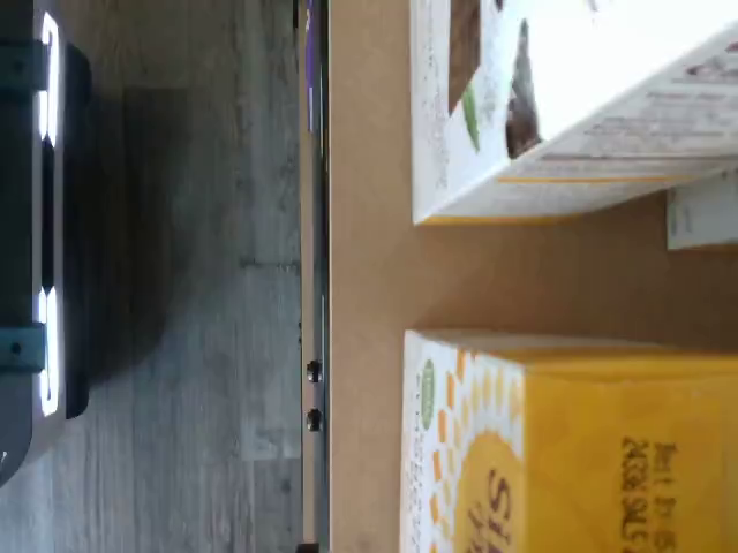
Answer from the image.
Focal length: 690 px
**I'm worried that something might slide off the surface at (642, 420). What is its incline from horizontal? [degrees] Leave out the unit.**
2

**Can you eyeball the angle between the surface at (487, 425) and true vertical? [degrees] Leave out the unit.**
2

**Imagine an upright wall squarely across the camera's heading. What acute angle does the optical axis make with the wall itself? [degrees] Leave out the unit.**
5

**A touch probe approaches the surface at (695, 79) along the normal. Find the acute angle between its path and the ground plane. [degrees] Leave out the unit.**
0

